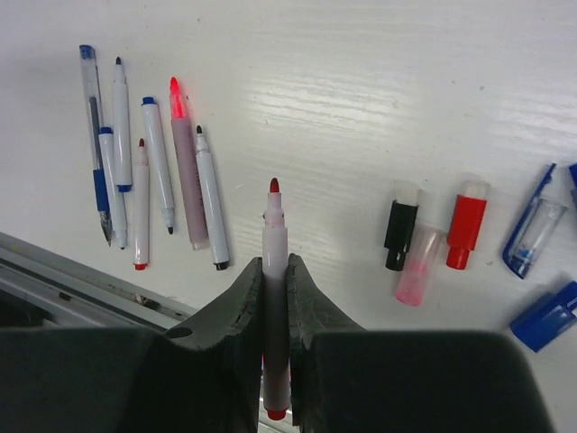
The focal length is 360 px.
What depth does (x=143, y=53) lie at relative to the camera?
8.93 inches

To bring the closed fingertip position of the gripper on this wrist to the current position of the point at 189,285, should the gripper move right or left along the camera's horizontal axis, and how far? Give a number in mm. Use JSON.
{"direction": "left", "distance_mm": 61}

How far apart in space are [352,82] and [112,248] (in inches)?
7.92

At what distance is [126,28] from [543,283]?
278mm

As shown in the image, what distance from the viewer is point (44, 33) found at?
0.851 ft

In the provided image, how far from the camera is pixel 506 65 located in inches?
6.05

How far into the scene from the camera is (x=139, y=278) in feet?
0.828

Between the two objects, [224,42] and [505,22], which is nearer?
[505,22]

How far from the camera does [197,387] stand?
0.047 metres

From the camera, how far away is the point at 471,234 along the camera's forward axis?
157 mm

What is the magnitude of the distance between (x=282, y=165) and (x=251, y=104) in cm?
4.0

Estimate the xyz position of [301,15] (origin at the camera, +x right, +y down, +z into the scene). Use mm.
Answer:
(6, -106, 185)

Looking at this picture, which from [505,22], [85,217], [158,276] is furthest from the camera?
[85,217]

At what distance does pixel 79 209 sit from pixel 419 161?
9.55 inches

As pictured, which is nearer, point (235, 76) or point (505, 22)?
point (505, 22)

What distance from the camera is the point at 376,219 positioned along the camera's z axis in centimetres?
18.3

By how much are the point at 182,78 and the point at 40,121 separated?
0.139 metres

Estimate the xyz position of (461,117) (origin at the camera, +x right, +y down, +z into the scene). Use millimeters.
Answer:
(79, -47, 163)

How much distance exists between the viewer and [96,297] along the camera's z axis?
296 millimetres

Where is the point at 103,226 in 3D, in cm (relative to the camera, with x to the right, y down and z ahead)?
(-13.2, 0.5, 25.1)

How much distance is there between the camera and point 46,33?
10.17 inches

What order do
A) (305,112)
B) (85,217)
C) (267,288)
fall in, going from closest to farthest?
(267,288) < (305,112) < (85,217)

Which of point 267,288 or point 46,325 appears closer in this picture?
point 267,288

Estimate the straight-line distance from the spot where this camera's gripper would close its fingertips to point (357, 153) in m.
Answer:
0.074

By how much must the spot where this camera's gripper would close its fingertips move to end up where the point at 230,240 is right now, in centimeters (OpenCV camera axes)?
(-3.1, -0.6, 7.0)

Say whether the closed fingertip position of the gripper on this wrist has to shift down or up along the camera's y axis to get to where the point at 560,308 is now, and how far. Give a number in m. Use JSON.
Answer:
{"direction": "down", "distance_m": 0.018}

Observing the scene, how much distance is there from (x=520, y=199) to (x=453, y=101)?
0.053 metres
